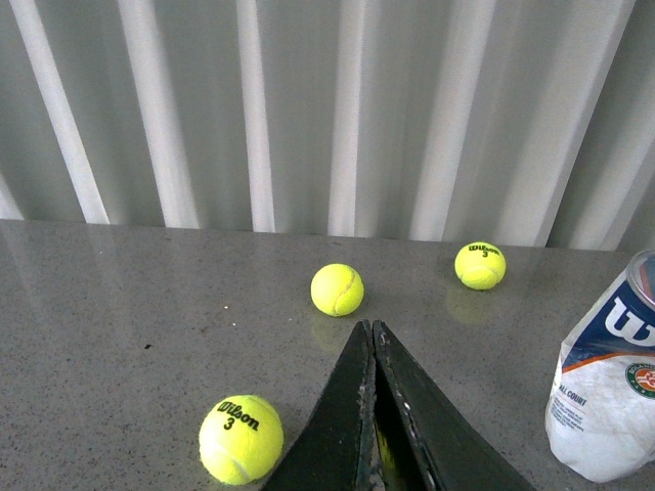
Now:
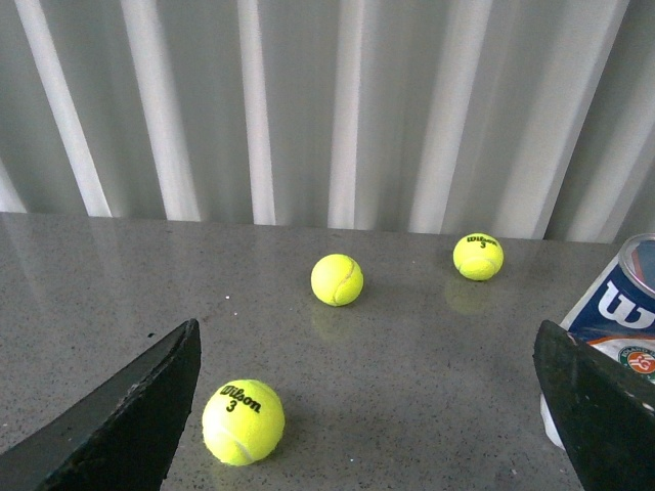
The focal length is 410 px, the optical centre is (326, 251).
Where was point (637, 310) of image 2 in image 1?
[645, 328]
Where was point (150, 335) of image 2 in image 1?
[147, 346]
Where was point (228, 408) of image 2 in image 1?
[226, 426]
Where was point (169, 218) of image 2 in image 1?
[167, 225]
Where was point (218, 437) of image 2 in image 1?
[215, 455]
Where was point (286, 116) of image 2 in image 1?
[285, 123]
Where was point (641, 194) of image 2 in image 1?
[644, 202]
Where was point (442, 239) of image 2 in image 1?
[443, 247]
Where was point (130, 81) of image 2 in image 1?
[128, 87]
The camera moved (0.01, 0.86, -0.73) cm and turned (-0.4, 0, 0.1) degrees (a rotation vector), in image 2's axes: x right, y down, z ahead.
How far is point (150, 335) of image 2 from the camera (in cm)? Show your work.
Match in image 1: (147, 346)
Lens distortion: small
Without the rotation = (147, 346) rotated by (0.4, 0, -0.1) degrees = (147, 343)
Disparity in y = 343 − 335 = 8 px, too small to triangulate
Depth by eye ≈ 47.6 cm
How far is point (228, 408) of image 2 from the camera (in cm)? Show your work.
Match in image 1: (226, 426)
Lens distortion: small
Without the rotation = (226, 426) rotated by (0.4, 0, -0.1) degrees = (227, 423)
Disparity in y = 423 − 408 = 15 px
Pixels from centre = 423 − 251 = 172 px
Depth = (focal length × move down − pixels from centre × move ahead) ÷ disparity = (410 × 0.86 − 172 × (-0.73)) ÷ 15 = (352.6 − (-125.56)) ÷ 15 = 478.16 ÷ 15 = 31.9 cm
